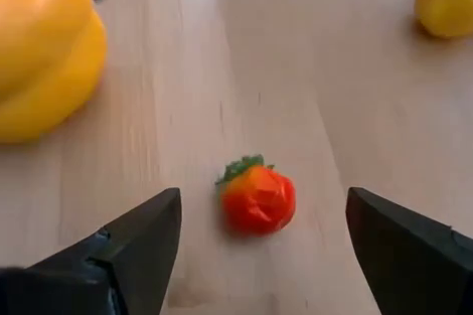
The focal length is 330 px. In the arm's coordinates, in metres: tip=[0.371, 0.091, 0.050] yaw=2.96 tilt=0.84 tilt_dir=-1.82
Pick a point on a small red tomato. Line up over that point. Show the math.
Small red tomato: at (258, 198)
Going straight down, the gripper lands at: (252, 229)
Gap right in the picture ≈ 0.002 m
Gap up in the picture ≈ 0.011 m
Picture right, in the arm's axes = (cos(yaw), sin(yaw)) = (cos(2.96), sin(2.96)) = (-0.984, 0.181)
Picture up, in the arm's axes = (-sin(yaw), cos(yaw)) = (-0.181, -0.984)
Move = gap right * picture right + gap up * picture up = 0.002 * (-0.984, 0.181) + 0.011 * (-0.181, -0.984) = (-0.004, -0.010) m
Goal = tip + move = (0.371, 0.091) + (-0.004, -0.010) = (0.367, 0.081) m
Distance to move = sqrt((-0.004)^2 + (-0.010)^2) = 0.011 m
Lined up already (within 0.02 m)? 0.011 < 0.02, so yes
